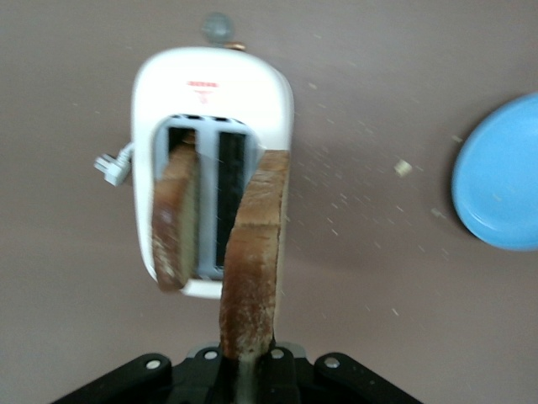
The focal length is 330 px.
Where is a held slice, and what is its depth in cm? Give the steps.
Pixel: (254, 257)
Opposite edges: (225, 253), (280, 259)
Apparent span = √((280 − 225)² + (259 − 253)²) = 55 px
Real span ≈ 2.2 cm
Distance from the camera = focal length × real span / apparent span = 330 × 2.2 / 55 = 13.2 cm
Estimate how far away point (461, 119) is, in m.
0.402
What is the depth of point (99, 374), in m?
0.567
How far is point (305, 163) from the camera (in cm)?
42.8
